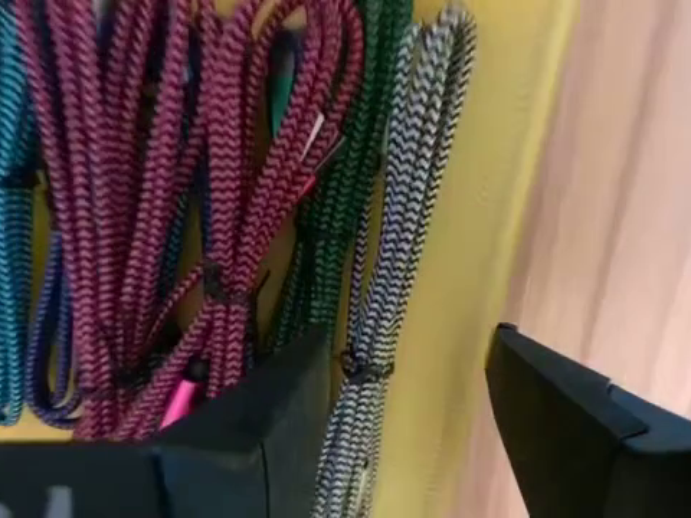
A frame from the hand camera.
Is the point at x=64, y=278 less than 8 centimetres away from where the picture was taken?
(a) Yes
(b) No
b
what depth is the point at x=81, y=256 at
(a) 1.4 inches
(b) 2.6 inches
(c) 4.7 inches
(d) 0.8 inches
c
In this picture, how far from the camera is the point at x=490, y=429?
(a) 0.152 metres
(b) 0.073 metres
a
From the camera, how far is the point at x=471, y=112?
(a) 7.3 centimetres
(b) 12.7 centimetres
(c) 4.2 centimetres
b
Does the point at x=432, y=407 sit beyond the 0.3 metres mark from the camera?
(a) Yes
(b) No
b
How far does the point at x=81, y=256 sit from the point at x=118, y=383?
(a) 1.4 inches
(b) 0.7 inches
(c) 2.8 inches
a
